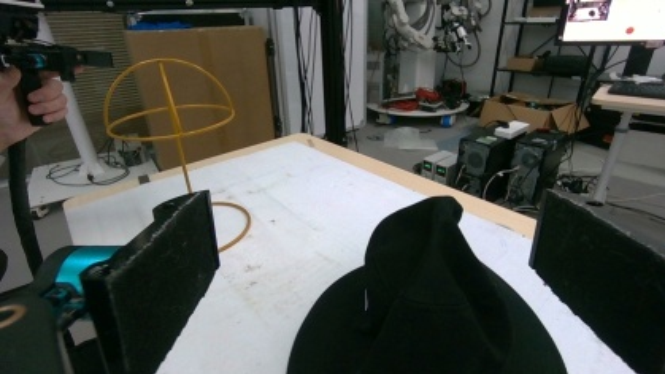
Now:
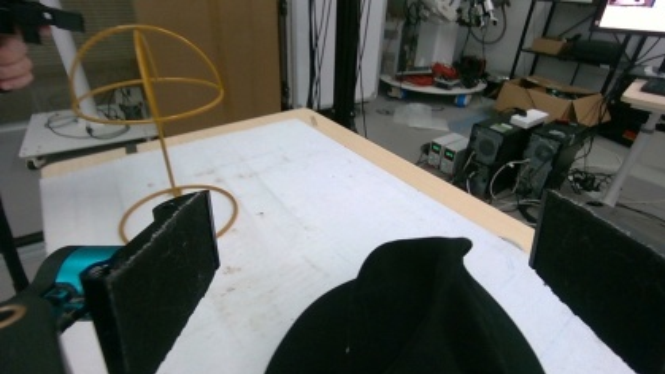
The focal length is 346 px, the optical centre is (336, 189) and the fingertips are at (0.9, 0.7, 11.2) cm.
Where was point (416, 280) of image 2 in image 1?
[418, 234]
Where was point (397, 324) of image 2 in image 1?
[406, 269]
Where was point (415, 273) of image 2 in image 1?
[417, 229]
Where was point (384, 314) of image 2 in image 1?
[395, 265]
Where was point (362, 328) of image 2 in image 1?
[377, 281]
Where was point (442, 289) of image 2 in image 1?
[438, 226]
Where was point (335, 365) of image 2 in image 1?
[356, 323]
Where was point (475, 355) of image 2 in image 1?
[472, 278]
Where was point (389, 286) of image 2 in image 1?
[396, 243]
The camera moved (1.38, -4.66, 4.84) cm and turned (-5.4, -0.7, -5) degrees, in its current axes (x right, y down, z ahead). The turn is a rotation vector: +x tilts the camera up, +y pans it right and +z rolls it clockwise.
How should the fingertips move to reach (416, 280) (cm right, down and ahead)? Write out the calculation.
Match in image 1: (418, 234)
Lens distortion: small
Without the rotation = (418, 234) rotated by (5.4, 0.7, 5) degrees = (419, 208)
Disparity in y = 208 - 280 = -72 px
Pixels from centre = 208 - 189 = 19 px
Depth = (focal length * move down - pixels from centre * move ahead) / disparity = (346 * (-4.66) - 19 * 4.84) / (-72) = (-1612.36 - 91.96) / (-72) = -1704.32 / (-72) = 23.7 cm
Right of the camera = (x - centre x) * depth / focal length = (416 - 336) * 23.7 / 346 = 5.5 cm
Down from the camera = (y - centre y) * depth / focal length = (280 - 189) * 23.7 / 346 = 6.2 cm
From the fingertips = (right, down, depth) - fingertips = (5.5, 6.2, 23.7) - (0.9, 0.7, 11.2) = (4.6, 5.5, 12.5) cm
If I closed now, would that point be between the fingertips? no
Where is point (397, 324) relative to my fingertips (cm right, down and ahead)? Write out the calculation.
Match in image 1: (406, 269)
Lens distortion: small
Without the rotation = (406, 269) rotated by (5.4, 0.7, 5) degrees = (403, 241)
Disparity in y = 241 - 324 = -83 px
Pixels from centre = 241 - 189 = 52 px
Depth = (focal length * move down - pixels from centre * move ahead) / disparity = (346 * (-4.66) - 52 * 4.84) / (-83) = (-1612.36 - 251.68) / (-83) = -1864.04 / (-83) = 22.5 cm
Right of the camera = (x - centre x) * depth / focal length = (397 - 336) * 22.5 / 346 = 4.0 cm
Down from the camera = (y - centre y) * depth / focal length = (324 - 189) * 22.5 / 346 = 8.8 cm
From the fingertips = (right, down, depth) - fingertips = (4.0, 8.8, 22.5) - (0.9, 0.7, 11.2) = (3.1, 8.1, 11.3) cm
If I closed now, would that point be between the fingertips? no
